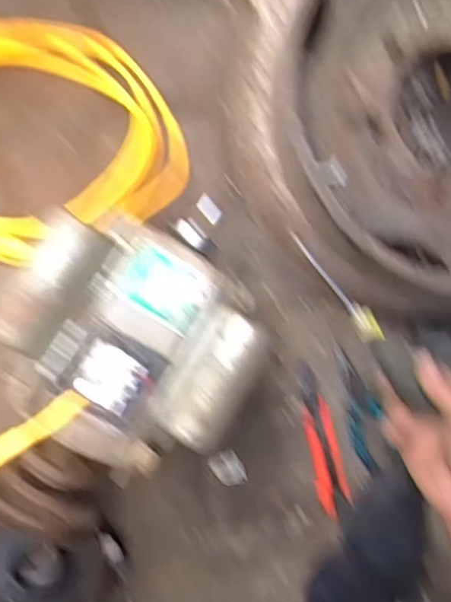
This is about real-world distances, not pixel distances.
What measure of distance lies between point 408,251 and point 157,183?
28.3 centimetres

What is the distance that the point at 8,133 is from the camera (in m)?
0.59

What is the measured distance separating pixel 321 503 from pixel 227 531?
4.64 inches

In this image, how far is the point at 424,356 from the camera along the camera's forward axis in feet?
1.48

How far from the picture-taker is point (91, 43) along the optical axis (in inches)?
23.41

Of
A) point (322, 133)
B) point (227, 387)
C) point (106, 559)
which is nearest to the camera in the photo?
point (227, 387)

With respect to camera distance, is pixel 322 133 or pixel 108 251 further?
pixel 322 133

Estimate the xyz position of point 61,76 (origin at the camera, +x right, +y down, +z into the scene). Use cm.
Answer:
(-17.6, -24.4, 58.8)

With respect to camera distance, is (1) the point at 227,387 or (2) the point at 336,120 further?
(2) the point at 336,120

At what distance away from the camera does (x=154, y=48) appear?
0.61 metres

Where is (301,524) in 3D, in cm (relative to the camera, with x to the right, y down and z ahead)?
(9.3, 27.0, 63.1)

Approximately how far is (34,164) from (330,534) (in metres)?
0.55

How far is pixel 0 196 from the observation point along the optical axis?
1.956ft

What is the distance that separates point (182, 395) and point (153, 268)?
109 mm

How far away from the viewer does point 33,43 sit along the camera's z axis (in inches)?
22.93

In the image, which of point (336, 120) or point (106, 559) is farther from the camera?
point (106, 559)

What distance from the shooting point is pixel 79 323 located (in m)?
0.44

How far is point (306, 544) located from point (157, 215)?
0.42 meters

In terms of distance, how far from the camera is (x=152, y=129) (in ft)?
1.96

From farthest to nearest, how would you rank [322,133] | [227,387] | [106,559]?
[106,559] > [322,133] > [227,387]

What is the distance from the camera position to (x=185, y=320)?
17.70 inches

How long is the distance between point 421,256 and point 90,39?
1.415 feet

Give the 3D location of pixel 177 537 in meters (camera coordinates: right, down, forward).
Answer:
(-0.054, 0.274, 0.619)
